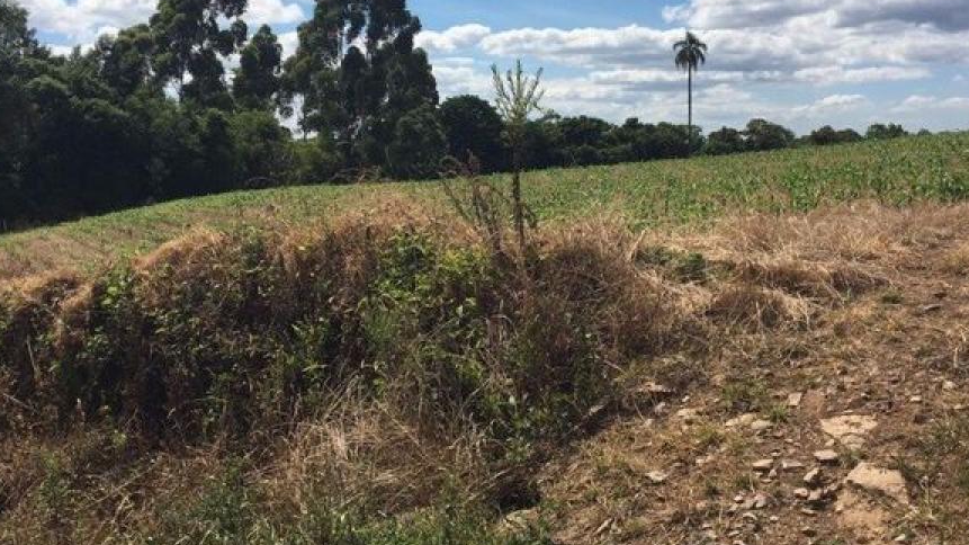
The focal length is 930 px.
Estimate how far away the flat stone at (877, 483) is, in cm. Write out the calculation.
Edge pixels: (845, 476), (909, 500)
Actual size ~ 32.8 cm
Size in the image = sqrt((909 - 845)**2 + (500 - 476)**2) = 68 px
Distance from the camera = focal length * actual size / size in the image = 930 * 32.8 / 68 = 448.6 cm
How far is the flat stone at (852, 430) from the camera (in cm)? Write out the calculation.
Edge pixels: (819, 424), (878, 424)
Actual size ~ 31.5 cm
Size in the image = 878 - 819 = 59 px
Distance from the camera = focal length * actual size / size in the image = 930 * 31.5 / 59 = 496.5 cm
